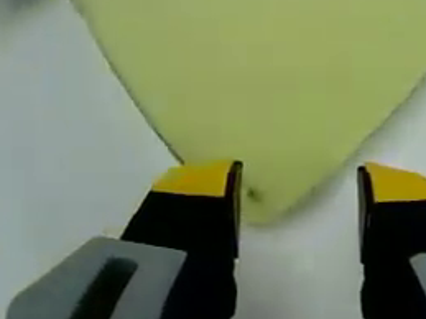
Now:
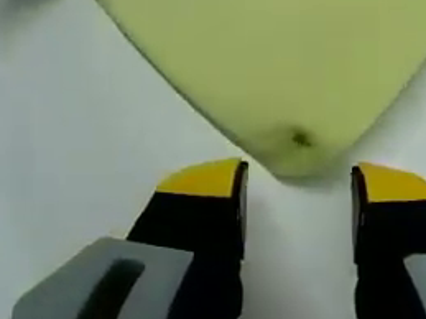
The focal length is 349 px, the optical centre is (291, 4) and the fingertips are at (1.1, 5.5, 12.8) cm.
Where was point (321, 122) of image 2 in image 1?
[276, 175]
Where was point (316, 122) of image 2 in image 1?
[271, 175]
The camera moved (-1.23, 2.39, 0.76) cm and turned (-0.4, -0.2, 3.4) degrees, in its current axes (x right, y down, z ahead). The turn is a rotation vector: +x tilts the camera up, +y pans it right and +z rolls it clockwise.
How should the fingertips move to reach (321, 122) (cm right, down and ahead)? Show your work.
In image 1: (276, 175)
Lens distortion: too large to triangulate
Depth ≈ 13.6 cm
Right of the camera ≈ 1.2 cm
Down from the camera ≈ 4.8 cm
Offset = (right, down, depth) - fingertips = (1.2, 4.8, 13.6) - (1.1, 5.5, 12.8) = (0.1, -0.7, 0.8) cm
If I closed now, would that point be between the fingertips? maybe
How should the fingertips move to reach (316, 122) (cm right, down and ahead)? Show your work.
In image 1: (271, 175)
Lens distortion: too large to triangulate
Depth ≈ 13.6 cm
Right of the camera ≈ 1.0 cm
Down from the camera ≈ 4.8 cm
Offset = (right, down, depth) - fingertips = (1.0, 4.8, 13.6) - (1.1, 5.5, 12.8) = (-0.1, -0.7, 0.8) cm
If I closed now, would that point be between the fingertips? maybe
